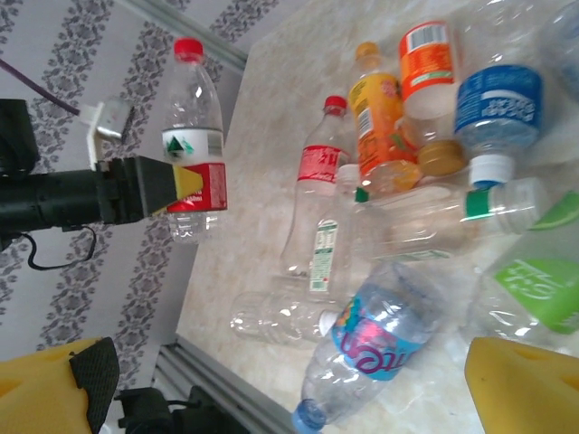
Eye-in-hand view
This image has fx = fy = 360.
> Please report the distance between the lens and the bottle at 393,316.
28.2 cm.
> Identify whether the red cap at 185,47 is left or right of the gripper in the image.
Left.
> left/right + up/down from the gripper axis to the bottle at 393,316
Right 8.2 cm, down 11.9 cm.
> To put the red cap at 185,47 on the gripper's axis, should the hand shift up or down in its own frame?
Up.
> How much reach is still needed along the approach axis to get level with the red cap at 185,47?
34.2 cm.
